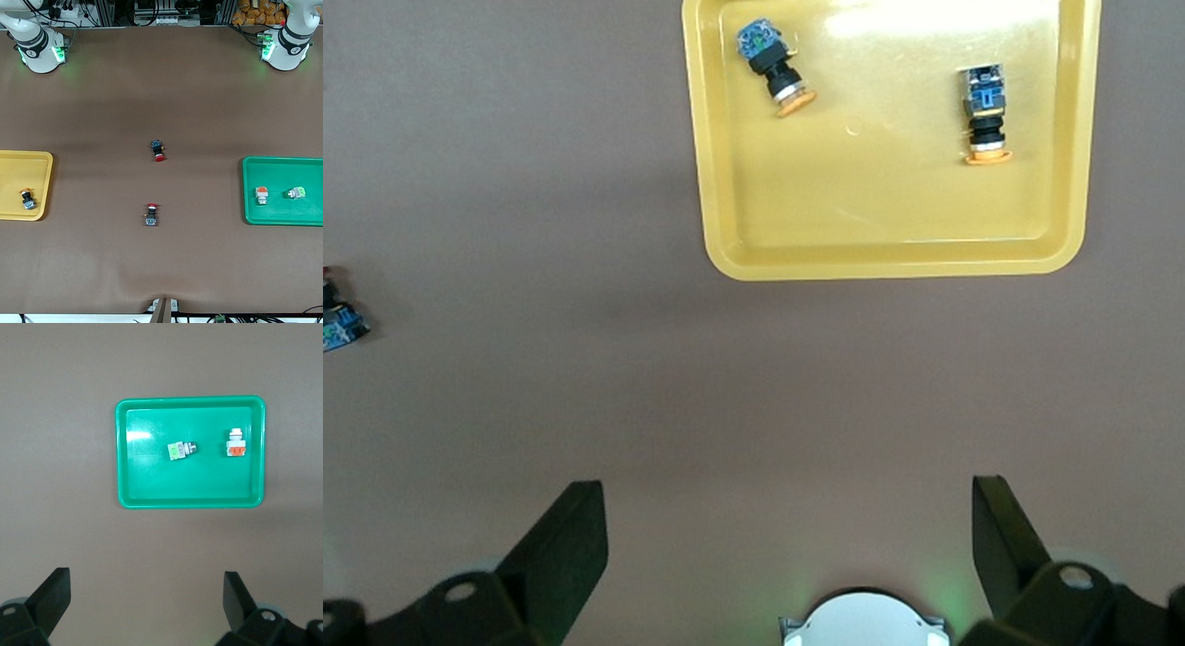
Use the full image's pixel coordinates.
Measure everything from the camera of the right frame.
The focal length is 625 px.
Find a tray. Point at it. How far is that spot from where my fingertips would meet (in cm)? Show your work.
Where the fingertips would meet: pixel (788, 489), depth ≈ 16.4 cm
Tray: pixel (877, 194), depth ≈ 56.2 cm
Forward = object depth - fingertip depth = 56.2 - 16.4 = 39.8 cm
Right of the fingertips ≈ 5.3 cm
Down from the fingertips ≈ -12.1 cm
Distance = sqrt(forward^2 + right^2 + down^2) = sqrt(39.8^2 + 5.3^2 + (-12.1)^2) = 41.9 cm
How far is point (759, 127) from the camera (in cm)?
55.2
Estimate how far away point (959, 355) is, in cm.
60.0
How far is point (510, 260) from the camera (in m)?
0.604
